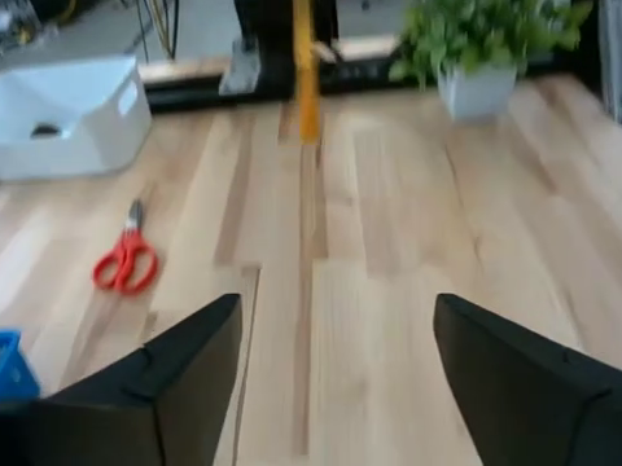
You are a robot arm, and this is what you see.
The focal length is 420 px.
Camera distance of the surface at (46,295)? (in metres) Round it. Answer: About 0.36 m
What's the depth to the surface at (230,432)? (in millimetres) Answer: About 258 mm
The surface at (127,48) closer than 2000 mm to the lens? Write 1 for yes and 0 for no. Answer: 0
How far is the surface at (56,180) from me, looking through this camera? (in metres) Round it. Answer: About 0.48 m
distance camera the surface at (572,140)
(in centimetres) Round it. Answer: About 42 cm
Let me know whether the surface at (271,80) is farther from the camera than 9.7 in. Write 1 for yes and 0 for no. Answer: 1
